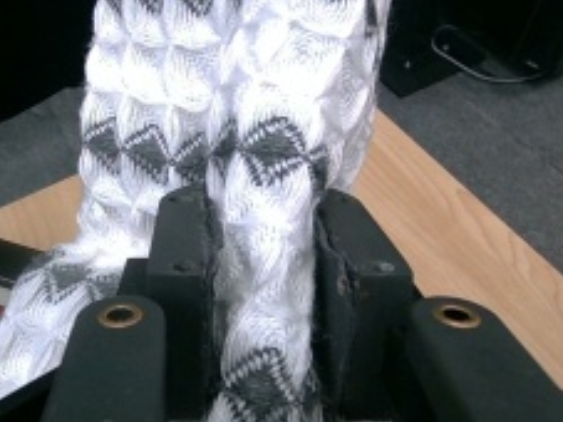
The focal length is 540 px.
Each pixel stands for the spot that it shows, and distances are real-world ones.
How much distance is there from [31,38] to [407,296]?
50.93 inches

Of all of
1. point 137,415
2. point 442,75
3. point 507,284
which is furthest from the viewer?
point 442,75

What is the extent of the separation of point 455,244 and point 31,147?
1.112m

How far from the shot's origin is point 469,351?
68 millimetres

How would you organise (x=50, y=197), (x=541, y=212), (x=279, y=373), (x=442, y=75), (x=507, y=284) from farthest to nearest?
(x=442, y=75)
(x=541, y=212)
(x=50, y=197)
(x=507, y=284)
(x=279, y=373)

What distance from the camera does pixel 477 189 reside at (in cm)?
132.6

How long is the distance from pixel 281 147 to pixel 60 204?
456mm

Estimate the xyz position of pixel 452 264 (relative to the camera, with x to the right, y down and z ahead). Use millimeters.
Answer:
(135, 43, 455)

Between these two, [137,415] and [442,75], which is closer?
[137,415]

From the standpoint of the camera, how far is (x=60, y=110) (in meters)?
1.336

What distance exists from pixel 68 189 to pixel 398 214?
30.7 centimetres

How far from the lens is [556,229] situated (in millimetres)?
1260

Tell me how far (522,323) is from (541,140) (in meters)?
1.124

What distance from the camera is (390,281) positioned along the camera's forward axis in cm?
7.6

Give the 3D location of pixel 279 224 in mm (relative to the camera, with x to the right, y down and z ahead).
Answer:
(-1, 2, 85)

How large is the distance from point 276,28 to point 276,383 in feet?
0.182

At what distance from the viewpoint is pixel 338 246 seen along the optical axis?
0.082 metres

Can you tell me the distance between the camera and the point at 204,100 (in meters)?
0.097

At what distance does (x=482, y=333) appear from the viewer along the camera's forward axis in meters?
0.071

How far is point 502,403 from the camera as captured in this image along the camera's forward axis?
6.0cm

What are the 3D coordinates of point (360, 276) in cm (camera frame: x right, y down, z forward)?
(1.0, 0.9, 7.6)

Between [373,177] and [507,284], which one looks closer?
[507,284]

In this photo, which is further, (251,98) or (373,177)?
(373,177)
